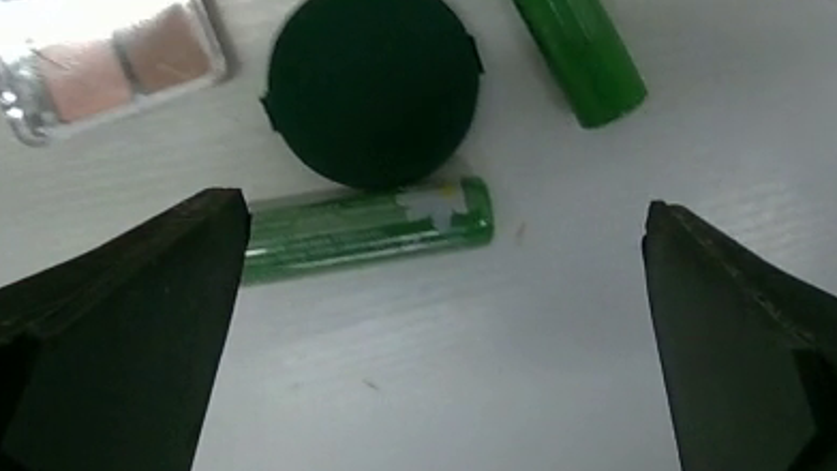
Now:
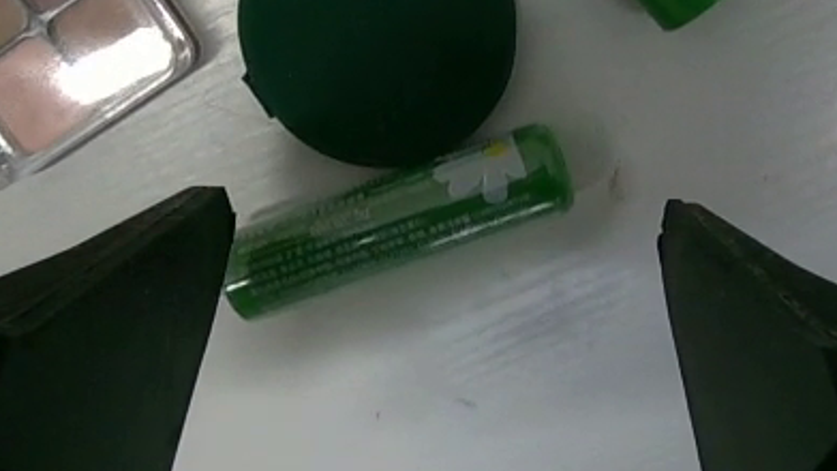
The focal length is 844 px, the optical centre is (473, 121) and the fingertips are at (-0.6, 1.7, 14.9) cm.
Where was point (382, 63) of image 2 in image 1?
[374, 109]
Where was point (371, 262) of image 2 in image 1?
[336, 257]
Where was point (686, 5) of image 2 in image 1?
[602, 113]
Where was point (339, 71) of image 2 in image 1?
[340, 109]
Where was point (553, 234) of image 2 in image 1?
[469, 262]
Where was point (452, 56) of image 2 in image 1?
[428, 115]
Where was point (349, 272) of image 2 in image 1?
[318, 262]
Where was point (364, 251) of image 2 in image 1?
[333, 248]
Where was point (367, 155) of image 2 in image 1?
[345, 175]
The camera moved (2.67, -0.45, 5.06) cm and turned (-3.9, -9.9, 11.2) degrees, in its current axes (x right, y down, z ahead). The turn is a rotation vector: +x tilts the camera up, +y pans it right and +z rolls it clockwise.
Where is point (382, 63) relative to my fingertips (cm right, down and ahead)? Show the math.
In image 1: (374, 109)
Lens distortion: small
With the camera's turn undone = (374, 109) rotated by (3.9, 9.9, -11.2) degrees = (513, 57)
Shift in x = 513 - 382 = 131 px
Pixels from centre = 513 - 473 = 40 px
Depth = (focal length × move right - pixels from centre × move ahead) / shift = (844 × 2.67 - 40 × 5.06) / 131 = (2253.48 - 202.4) / 131 = 2051.08 / 131 = 15.7 cm
Right of the camera = (x - centre x) × depth / focal length = (382 - 473) × 15.7 / 844 = -1.7 cm
Down from the camera = (y - centre y) × depth / focal length = (63 - 121) × 15.7 / 844 = -1.1 cm
Offset = (right, down, depth) - fingertips = (-1.7, -1.1, 15.7) - (-0.6, 1.7, 14.9) = (-1.1, -2.8, 0.8) cm
Is that point where the fingertips would close? no
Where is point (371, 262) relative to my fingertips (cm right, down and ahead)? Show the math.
In image 1: (336, 257)
Lens distortion: small
With the camera's turn undone = (336, 257) rotated by (3.9, 9.9, -11.2) degrees = (506, 207)
Shift in x = 506 - 371 = 135 px
Pixels from centre = 506 - 473 = 33 px
Depth = (focal length × move right - pixels from centre × move ahead) / shift = (844 × 2.67 - 33 × 5.06) / 135 = (2253.48 - 166.98) / 135 = 2086.5 / 135 = 15.5 cm
Right of the camera = (x - centre x) × depth / focal length = (371 - 473) × 15.5 / 844 = -1.9 cm
Down from the camera = (y - centre y) × depth / focal length = (262 - 121) × 15.5 / 844 = 2.6 cm
Offset = (right, down, depth) - fingertips = (-1.9, 2.6, 15.5) - (-0.6, 1.7, 14.9) = (-1.3, 0.9, 0.6) cm
Is that point where the fingertips would close? yes
